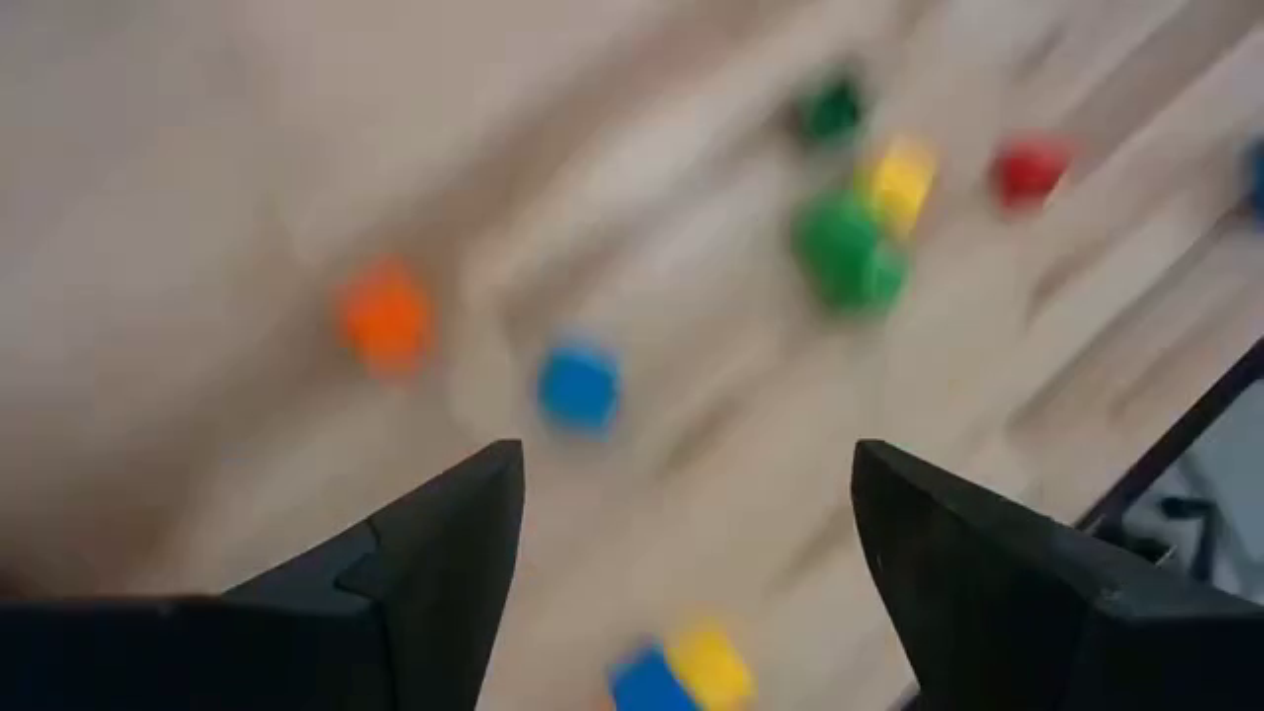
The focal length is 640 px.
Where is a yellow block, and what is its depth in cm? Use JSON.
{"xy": [897, 180], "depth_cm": 31.2}
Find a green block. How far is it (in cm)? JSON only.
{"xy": [854, 263], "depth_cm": 32.0}
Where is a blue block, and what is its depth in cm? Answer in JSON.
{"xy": [577, 392], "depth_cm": 29.5}
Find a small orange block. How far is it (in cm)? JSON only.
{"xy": [384, 303], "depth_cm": 28.0}
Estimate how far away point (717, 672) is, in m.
0.322
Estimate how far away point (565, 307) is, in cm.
30.7
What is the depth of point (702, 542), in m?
0.342
